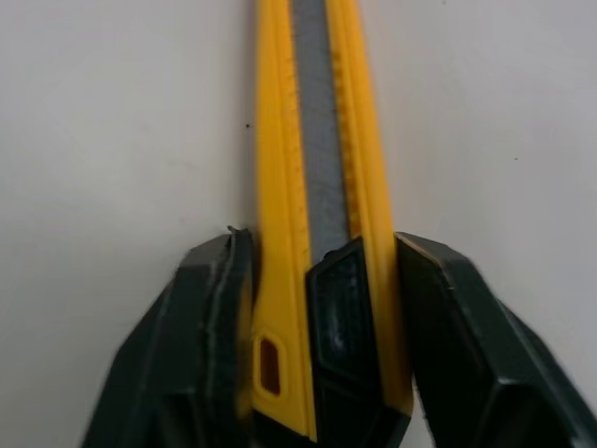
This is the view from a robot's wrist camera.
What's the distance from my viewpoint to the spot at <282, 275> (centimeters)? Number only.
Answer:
9.1
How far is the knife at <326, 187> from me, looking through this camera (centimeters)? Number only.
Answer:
10.2
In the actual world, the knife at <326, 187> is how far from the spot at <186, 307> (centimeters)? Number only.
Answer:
4.8
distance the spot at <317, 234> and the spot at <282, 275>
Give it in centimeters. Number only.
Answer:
1.2
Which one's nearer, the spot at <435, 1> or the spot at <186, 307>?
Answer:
spot at <186, 307>
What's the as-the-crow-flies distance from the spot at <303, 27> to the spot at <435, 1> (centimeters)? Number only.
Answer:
3.8
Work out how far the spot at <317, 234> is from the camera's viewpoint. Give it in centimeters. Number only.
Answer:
9.6
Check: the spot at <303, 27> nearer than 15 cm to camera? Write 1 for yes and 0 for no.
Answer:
1
